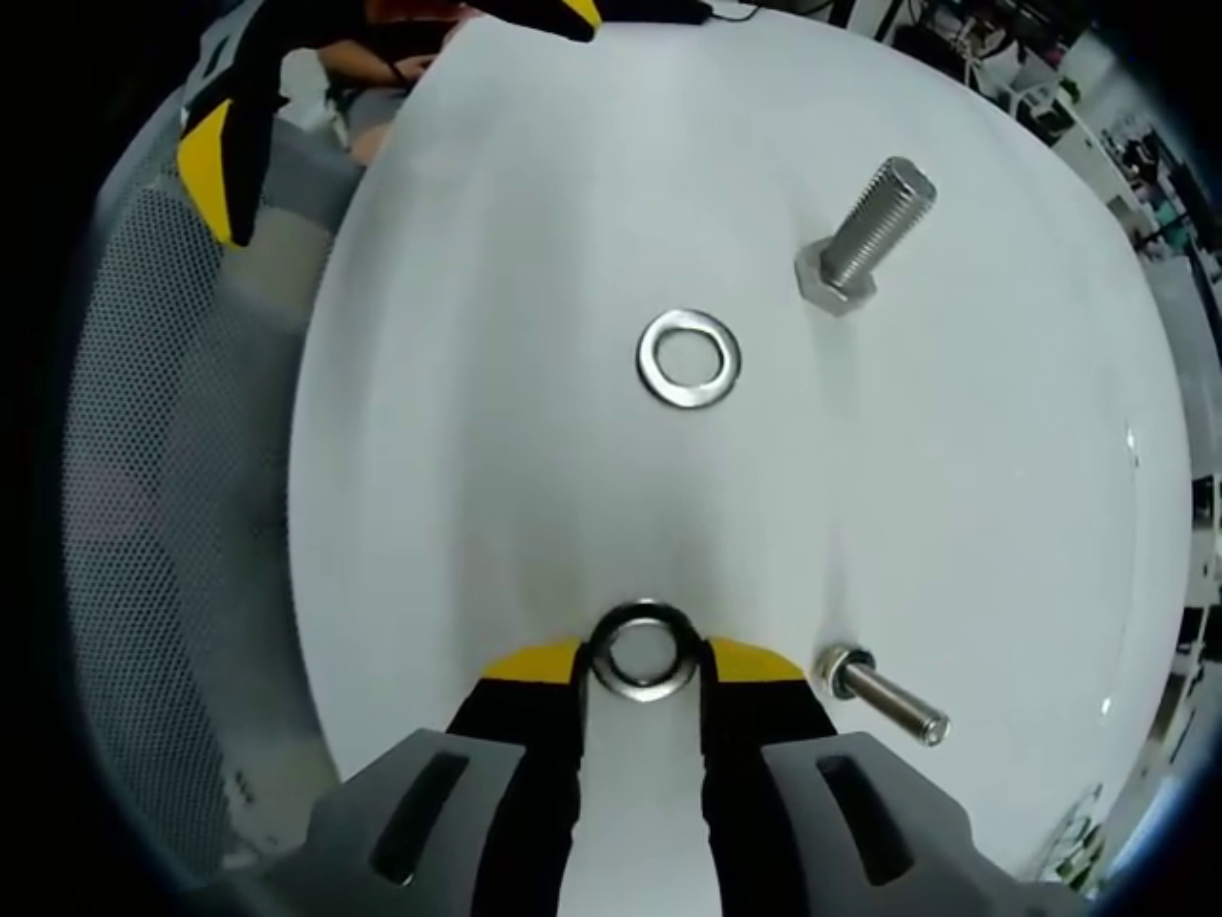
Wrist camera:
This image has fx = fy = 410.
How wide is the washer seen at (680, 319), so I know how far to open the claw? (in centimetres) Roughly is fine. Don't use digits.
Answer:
Three centimetres
